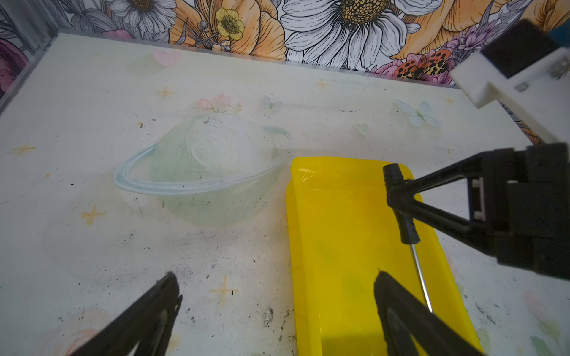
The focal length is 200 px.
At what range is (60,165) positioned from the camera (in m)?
0.275

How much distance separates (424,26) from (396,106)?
18.3 cm

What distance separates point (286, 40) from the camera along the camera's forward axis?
0.480 metres

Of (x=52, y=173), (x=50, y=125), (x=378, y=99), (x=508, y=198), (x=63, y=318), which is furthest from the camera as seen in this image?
(x=378, y=99)

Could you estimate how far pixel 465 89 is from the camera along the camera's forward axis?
0.162m

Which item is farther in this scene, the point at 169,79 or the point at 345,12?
the point at 345,12

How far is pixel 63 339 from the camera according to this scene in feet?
0.649

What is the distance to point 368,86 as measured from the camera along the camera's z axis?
20.14 inches

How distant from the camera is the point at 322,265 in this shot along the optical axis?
280 millimetres

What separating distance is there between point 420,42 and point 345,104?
10.54 inches

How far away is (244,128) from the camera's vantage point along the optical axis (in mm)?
369

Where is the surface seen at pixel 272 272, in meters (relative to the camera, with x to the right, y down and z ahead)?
(-0.008, 0.124, 0.263)

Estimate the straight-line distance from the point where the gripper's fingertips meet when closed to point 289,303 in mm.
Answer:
188

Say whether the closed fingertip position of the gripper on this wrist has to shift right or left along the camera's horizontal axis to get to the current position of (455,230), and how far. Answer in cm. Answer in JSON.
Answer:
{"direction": "right", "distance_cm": 13.3}

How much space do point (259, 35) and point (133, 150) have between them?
358 mm

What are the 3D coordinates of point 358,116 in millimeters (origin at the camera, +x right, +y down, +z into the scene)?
(180, -117, 451)

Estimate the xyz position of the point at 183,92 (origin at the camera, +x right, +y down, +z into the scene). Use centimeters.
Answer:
(-18.0, -14.2, 38.0)

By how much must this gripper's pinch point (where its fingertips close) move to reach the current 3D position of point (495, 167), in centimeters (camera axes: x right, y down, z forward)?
(15.4, -5.4, 4.7)

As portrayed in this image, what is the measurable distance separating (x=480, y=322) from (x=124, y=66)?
70.8 cm

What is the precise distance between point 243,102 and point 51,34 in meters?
0.415

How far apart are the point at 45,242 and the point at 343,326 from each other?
1.207ft

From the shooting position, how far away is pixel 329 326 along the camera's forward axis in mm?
248

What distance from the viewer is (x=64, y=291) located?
0.215m

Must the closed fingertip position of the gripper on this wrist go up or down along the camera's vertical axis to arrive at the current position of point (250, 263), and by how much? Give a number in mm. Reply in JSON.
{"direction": "down", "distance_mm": 61}

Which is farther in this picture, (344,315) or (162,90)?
(162,90)

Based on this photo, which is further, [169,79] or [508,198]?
[169,79]

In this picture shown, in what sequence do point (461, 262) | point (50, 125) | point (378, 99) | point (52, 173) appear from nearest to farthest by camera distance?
point (52, 173), point (50, 125), point (461, 262), point (378, 99)
